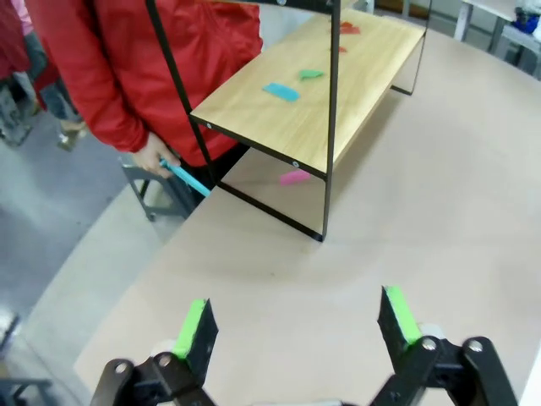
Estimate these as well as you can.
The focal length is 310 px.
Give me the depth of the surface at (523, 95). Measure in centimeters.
That's 58.1 centimeters.
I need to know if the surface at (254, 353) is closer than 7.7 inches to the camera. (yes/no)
No
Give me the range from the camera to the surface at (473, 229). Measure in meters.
It's roughly 0.420 meters from the lens.
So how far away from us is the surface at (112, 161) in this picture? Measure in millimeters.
I'd say 1835 millimeters.
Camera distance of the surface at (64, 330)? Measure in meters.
About 1.278 meters from the camera.
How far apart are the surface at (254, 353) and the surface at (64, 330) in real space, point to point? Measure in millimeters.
They're about 1499 millimeters apart.
